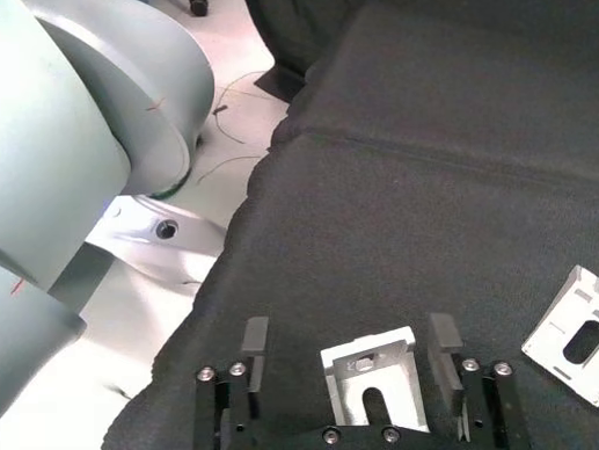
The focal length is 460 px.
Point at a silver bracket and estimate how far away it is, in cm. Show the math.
Pixel: (377, 362)
Opposite edges: (329, 392), (417, 379)
Size in the image = √((417 − 329)² + (392 − 379)²) = 89 px
Actual size ≈ 3.5 cm
Distance from the camera = focal length × actual size ÷ size in the image = 460 × 3.5 ÷ 89 = 18.1 cm
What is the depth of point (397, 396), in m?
0.178
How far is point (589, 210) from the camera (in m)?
0.244
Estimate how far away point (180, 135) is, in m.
0.331
